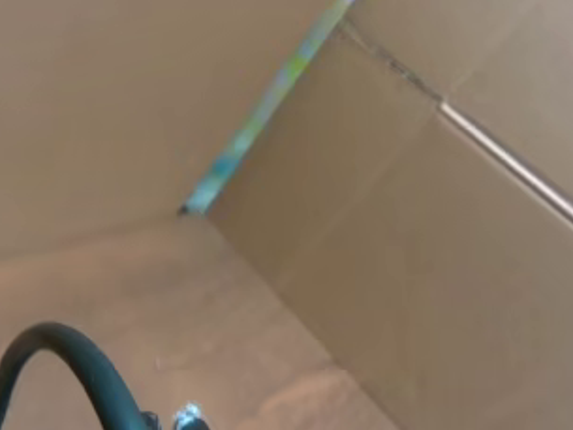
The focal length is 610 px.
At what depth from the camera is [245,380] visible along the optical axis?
931mm

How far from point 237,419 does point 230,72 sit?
511 mm

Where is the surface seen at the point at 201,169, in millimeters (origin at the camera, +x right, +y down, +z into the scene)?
(-157, -82, 1103)

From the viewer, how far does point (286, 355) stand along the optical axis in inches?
40.83

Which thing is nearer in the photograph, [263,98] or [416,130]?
[416,130]

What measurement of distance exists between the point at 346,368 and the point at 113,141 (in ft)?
1.907

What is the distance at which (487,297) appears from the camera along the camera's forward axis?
974 millimetres

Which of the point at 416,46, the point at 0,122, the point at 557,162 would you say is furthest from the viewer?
the point at 416,46

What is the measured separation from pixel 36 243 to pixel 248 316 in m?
0.385

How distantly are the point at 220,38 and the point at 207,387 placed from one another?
494 millimetres

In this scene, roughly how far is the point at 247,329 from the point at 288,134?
0.351m

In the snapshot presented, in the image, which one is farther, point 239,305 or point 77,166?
point 239,305

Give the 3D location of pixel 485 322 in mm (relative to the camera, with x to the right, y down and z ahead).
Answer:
(292, 162, 981)

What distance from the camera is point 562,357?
935mm

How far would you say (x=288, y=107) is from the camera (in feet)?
3.605

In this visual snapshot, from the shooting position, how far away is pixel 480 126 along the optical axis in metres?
0.946

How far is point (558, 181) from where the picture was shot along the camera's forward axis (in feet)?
2.973

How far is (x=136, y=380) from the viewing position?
799 millimetres

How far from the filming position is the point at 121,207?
38.54 inches

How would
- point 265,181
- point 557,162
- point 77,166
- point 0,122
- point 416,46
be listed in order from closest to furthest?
point 0,122 < point 77,166 < point 557,162 < point 416,46 < point 265,181

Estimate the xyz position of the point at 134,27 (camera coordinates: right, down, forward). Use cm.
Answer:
(-17.8, -21.9, 69.4)

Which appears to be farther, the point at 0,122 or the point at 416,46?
the point at 416,46

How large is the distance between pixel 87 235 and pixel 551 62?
71.3 cm
